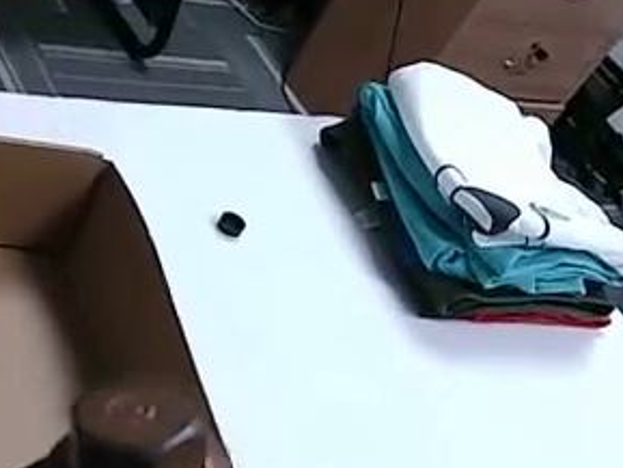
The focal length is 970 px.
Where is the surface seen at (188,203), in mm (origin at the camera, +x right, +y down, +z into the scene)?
(-75, -19, 598)

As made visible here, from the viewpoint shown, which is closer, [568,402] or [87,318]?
[87,318]

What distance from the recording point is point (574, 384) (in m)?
0.66

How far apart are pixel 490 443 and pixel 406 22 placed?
7.138 feet

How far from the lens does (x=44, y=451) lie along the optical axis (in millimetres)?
402

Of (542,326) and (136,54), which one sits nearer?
(542,326)

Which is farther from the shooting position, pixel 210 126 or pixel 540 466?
pixel 210 126

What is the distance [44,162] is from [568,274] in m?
0.37

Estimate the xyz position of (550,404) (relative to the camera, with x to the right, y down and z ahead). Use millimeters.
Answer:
(148, 107, 627)

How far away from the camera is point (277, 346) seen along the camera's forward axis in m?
0.54

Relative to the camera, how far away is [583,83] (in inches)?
125.55

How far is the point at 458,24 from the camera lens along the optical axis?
2.48m

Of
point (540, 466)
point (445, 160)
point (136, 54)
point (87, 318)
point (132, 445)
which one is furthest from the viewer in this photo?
point (136, 54)

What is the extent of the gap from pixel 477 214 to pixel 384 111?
11.9cm

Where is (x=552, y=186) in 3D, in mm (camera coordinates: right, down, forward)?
(164, -31, 706)

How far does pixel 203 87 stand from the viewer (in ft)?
8.95

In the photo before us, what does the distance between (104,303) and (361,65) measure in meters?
2.38

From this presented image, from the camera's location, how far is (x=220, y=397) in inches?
19.21

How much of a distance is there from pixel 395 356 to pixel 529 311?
12.6 cm

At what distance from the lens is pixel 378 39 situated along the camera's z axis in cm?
273.5

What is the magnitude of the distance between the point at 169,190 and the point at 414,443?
0.21m

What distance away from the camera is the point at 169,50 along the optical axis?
2792mm

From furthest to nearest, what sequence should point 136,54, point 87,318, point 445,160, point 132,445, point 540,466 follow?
point 136,54 > point 445,160 > point 540,466 > point 87,318 > point 132,445
